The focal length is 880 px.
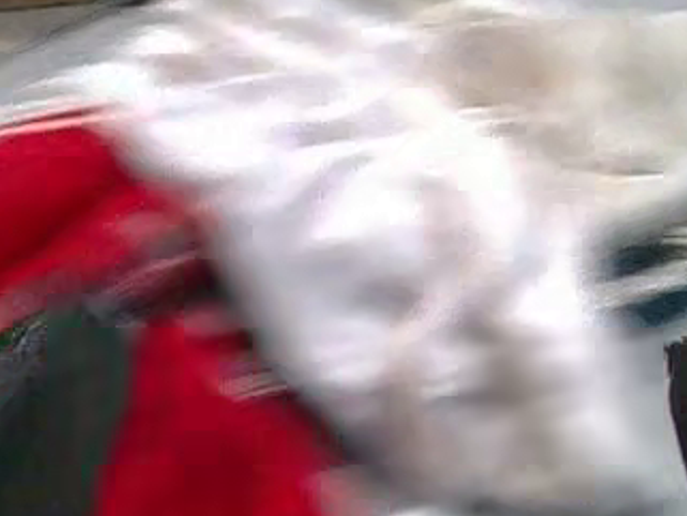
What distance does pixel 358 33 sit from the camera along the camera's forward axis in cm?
41.1

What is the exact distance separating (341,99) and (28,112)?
0.120m

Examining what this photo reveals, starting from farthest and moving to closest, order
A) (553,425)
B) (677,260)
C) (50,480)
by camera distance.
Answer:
(677,260) > (553,425) > (50,480)

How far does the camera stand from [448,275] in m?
0.258

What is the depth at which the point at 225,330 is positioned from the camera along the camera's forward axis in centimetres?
28.0

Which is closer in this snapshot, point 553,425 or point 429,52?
point 553,425

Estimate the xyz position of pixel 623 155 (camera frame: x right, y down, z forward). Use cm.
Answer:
(11.3, -4.1, 35.6)

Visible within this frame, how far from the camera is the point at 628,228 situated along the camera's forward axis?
31.4cm

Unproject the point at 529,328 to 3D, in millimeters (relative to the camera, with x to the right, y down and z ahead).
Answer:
(50, 19, 234)

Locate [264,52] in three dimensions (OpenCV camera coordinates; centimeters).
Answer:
(-3.4, -8.8, 38.1)

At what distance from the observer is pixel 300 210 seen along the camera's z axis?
0.271 meters

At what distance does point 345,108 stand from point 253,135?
0.061 meters

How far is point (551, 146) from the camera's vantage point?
347mm

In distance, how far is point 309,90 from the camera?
354mm

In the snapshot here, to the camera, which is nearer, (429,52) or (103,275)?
(103,275)

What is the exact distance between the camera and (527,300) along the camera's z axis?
24.3 cm

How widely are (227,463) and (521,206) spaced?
0.129 meters

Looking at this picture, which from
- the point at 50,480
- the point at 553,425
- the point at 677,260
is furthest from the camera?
the point at 677,260

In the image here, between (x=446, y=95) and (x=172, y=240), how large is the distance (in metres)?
0.152

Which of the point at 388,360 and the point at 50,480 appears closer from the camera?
the point at 50,480

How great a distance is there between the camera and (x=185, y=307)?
28.0 cm

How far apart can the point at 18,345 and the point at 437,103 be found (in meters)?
0.295
